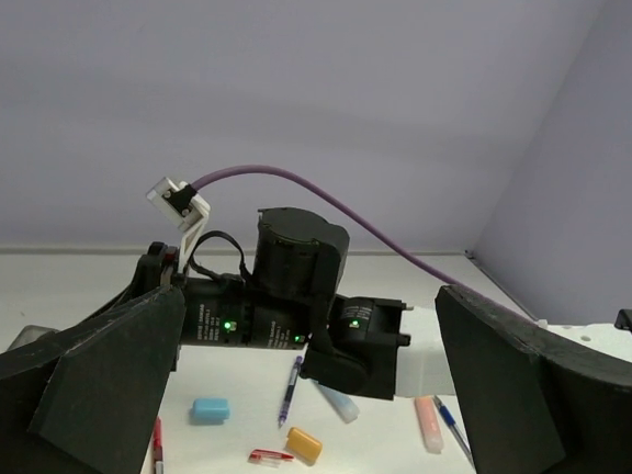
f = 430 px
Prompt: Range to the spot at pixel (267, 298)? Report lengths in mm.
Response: 339 millimetres

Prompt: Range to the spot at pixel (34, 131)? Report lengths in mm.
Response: 622 millimetres

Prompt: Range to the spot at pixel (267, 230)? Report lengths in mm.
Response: 310 millimetres

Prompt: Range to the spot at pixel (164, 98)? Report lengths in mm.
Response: 660 millimetres

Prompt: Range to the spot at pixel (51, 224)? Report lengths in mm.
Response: 704 millimetres

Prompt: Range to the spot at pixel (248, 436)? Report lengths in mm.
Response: 502 millimetres

